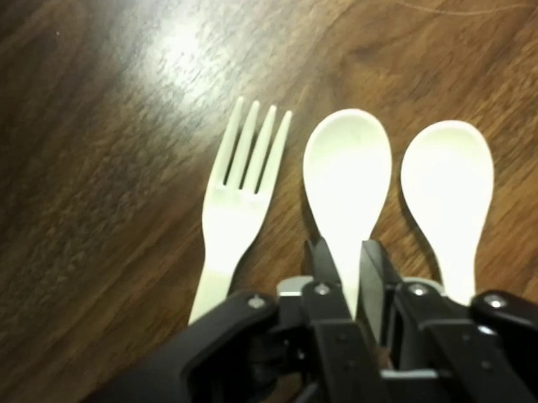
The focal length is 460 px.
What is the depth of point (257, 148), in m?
0.178
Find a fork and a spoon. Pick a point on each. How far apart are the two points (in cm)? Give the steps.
Fork: pixel (241, 184), depth ≈ 18.2 cm
Spoon: pixel (446, 172), depth ≈ 18.8 cm
Gap in the image plane ≈ 8.3 cm
Depth gap = 18.8 - 18.2 = 0.6 cm
Total distance = √(gap in the image plane² + depth gap²) = √(8.3² + 0.6²) = 8.3 cm
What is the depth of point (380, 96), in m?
0.191
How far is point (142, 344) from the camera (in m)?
0.175
